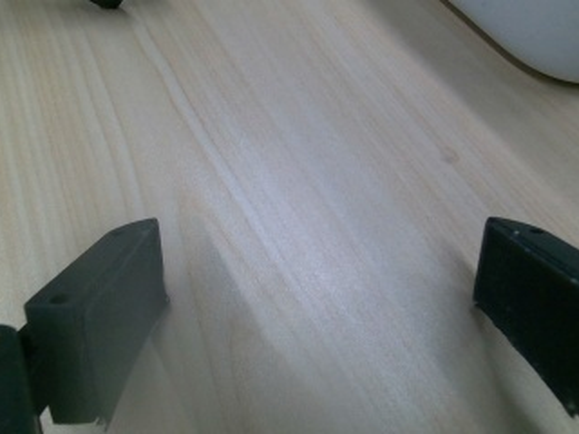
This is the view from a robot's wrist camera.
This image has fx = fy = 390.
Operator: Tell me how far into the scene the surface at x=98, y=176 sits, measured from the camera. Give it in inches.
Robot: 5 in
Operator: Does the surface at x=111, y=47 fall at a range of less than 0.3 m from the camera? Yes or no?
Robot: yes
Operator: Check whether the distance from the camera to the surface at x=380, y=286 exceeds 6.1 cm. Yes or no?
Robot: yes
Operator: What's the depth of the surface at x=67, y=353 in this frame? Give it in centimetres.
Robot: 6 cm
